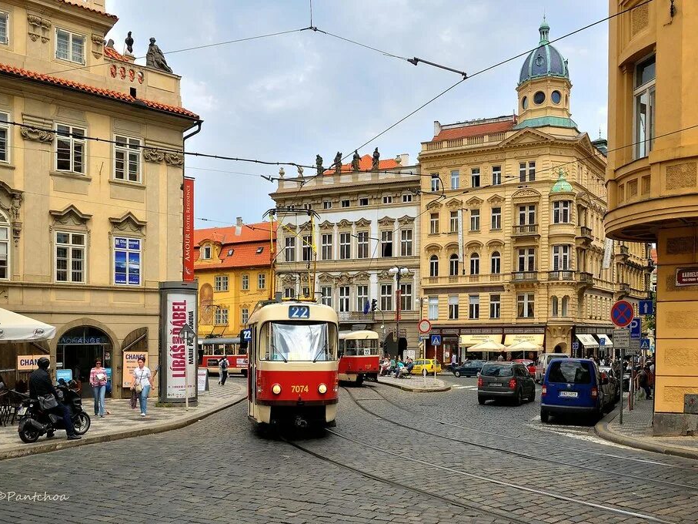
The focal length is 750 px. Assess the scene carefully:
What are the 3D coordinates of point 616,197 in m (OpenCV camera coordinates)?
(6.46, -1.55, 17.86)

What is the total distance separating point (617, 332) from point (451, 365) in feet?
133

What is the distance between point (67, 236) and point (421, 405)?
14.2 m

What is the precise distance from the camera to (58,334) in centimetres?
2648

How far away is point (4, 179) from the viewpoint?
2571 centimetres

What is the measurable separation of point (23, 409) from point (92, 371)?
2047 millimetres

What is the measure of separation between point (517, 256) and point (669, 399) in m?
46.2

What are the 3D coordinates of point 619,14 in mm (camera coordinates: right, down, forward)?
(6582, -6011, 17983)

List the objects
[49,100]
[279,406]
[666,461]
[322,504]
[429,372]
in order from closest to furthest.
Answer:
[322,504] → [666,461] → [279,406] → [49,100] → [429,372]

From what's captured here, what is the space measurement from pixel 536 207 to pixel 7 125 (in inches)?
1774

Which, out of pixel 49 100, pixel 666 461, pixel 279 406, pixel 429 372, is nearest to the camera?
pixel 666 461

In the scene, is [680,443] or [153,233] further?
[153,233]

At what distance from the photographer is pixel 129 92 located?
96.5 feet

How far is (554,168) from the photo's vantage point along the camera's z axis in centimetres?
5533

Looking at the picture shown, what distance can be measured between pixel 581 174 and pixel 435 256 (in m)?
14.4

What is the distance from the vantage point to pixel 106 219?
2835 centimetres

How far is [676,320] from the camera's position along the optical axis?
16698 mm

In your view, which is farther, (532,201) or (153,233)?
(532,201)

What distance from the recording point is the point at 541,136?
60353mm

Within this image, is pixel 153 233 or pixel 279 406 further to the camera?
pixel 153 233

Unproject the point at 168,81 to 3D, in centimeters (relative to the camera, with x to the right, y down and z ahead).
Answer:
(-739, -738, 3069)

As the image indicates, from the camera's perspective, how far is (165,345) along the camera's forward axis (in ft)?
81.8

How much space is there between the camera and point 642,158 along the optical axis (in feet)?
55.0
